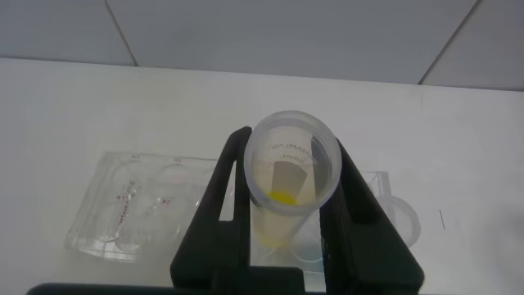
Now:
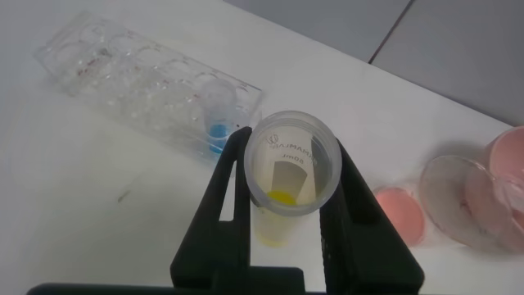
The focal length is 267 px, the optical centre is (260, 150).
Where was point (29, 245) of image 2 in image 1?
out of view
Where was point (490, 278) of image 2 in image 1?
out of view
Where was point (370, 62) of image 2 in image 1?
[420, 83]
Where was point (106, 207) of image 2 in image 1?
out of view
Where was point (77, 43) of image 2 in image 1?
[94, 184]
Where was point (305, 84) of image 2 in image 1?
[378, 134]
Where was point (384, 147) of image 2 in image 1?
[499, 174]
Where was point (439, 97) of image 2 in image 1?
[509, 97]
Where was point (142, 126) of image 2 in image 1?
hidden
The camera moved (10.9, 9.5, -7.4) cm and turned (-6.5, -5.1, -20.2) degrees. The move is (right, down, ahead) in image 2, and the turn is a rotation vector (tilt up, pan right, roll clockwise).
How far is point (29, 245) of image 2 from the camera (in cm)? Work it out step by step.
In image 1: out of view, so can't triangulate
Estimated depth ≈ 26.9 cm
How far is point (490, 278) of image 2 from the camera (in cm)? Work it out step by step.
In image 1: out of view, so can't triangulate
Estimated depth ≈ 29.8 cm
